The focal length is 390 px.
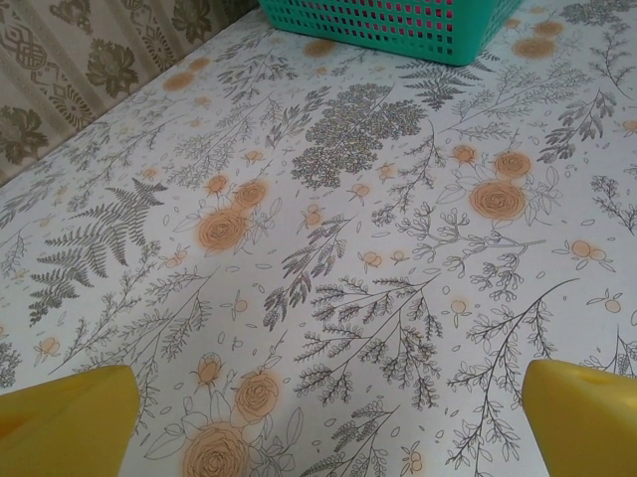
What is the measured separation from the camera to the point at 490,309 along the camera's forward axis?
0.801 ft

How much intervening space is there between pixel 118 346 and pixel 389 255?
8.05 inches

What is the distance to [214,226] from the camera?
32.8 cm

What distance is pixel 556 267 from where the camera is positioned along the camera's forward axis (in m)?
0.253

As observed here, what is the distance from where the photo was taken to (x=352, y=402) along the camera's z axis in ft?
0.741

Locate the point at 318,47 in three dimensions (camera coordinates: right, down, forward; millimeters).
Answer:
(-5, -238, 477)

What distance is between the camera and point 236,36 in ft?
1.751

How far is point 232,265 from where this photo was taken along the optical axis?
0.986 ft

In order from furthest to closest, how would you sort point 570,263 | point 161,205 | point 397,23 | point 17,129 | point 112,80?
point 112,80 > point 17,129 > point 397,23 > point 161,205 > point 570,263

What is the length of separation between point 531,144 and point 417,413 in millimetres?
239

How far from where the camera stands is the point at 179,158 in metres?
0.392

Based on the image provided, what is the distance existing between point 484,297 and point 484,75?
25.2 centimetres

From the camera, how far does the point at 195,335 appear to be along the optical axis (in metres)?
0.270

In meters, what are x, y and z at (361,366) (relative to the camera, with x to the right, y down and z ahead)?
(0.024, 0.078, 0.238)

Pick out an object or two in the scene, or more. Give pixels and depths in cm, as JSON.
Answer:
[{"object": "basket", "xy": [398, 25], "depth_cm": 39.6}]

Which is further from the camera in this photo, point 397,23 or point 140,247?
point 397,23

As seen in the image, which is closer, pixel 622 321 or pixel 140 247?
pixel 622 321

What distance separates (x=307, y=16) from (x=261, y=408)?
437 millimetres
